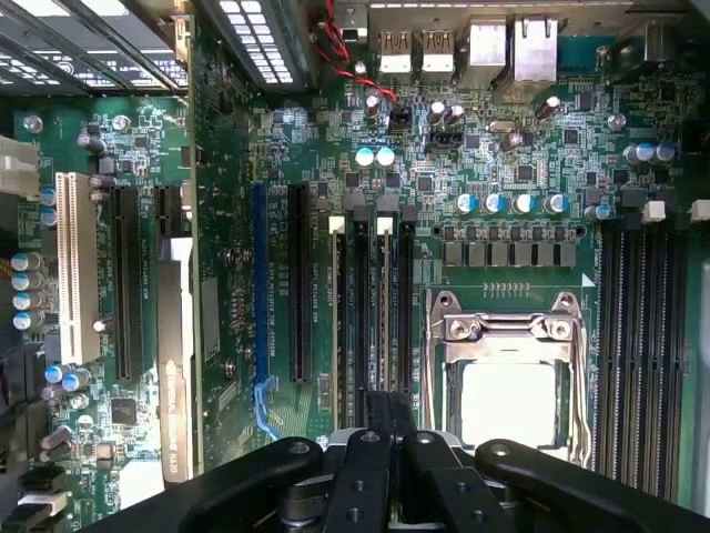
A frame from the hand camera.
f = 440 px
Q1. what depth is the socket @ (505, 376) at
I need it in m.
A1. 0.199 m

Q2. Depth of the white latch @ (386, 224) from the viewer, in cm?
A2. 18.8 cm

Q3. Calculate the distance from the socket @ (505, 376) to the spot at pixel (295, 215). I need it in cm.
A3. 12.1 cm

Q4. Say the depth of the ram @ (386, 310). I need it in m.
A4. 0.201 m

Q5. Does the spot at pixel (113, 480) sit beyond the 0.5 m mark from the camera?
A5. No

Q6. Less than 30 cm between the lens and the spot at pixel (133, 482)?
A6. Yes

